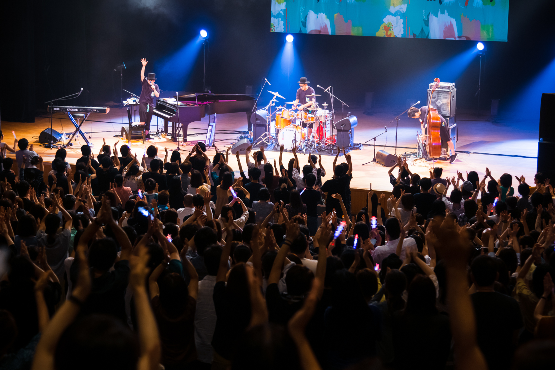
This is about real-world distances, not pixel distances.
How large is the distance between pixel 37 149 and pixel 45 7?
230 inches

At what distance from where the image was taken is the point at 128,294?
352 centimetres

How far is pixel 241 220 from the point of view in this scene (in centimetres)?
528

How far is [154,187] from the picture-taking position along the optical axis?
613cm

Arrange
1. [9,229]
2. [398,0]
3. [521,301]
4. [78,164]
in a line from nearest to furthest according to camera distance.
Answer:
[521,301] < [9,229] < [78,164] < [398,0]

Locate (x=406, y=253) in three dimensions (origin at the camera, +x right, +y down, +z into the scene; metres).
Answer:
(0.90, 0.48, 4.39)

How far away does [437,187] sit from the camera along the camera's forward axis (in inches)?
275

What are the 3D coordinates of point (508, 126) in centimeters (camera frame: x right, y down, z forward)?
(579, -146, 1578)

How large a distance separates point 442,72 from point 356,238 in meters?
14.4

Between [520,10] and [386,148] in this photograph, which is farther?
[520,10]

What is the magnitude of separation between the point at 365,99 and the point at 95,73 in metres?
7.91

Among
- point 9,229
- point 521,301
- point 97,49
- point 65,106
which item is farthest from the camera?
point 97,49

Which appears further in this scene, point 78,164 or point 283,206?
point 78,164

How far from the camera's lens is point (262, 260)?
3492 mm

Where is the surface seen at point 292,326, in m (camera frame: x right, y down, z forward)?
(0.04, 0.38, 1.70)

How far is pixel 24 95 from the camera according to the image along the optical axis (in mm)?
14722

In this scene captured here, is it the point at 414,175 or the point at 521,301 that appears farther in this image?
the point at 414,175

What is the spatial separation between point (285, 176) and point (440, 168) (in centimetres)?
170

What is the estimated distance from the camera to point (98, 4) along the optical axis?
57.6ft

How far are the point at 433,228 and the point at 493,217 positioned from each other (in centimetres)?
245

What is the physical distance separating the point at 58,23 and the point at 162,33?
3504 millimetres

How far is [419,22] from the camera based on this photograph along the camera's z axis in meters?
14.6

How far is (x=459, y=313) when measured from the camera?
1.75m
